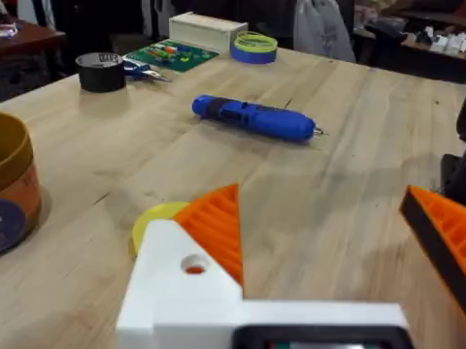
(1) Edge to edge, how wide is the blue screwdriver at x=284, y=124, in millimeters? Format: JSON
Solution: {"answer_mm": 40}
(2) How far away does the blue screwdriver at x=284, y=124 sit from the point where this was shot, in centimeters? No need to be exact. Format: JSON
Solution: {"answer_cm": 54}
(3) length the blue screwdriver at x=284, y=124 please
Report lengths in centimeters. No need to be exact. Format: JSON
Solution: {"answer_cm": 23}
